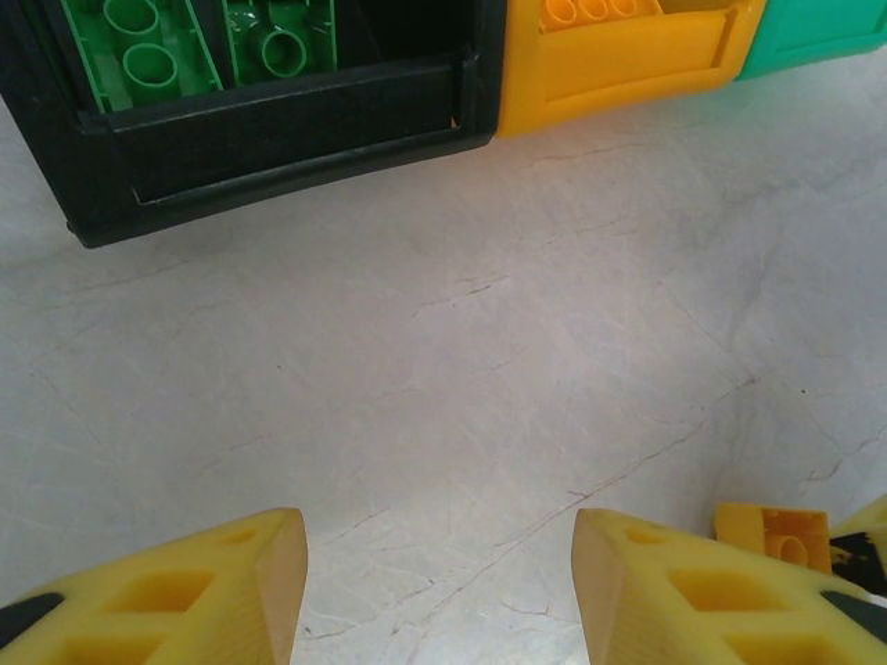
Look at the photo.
[request] Which is the closer of the green bin at (818, 36) and the yellow bin at (622, 76) to the gripper's fingertips?
[reply] yellow bin
[request] Tell me: is the black bin at (279, 130) closer to or farther from the camera than the green bin at (818, 36)?
[reply] closer
[request] Which horizontal direction in the frame leads the green bin at (818, 36) to the black bin at (279, 130)?
[reply] left
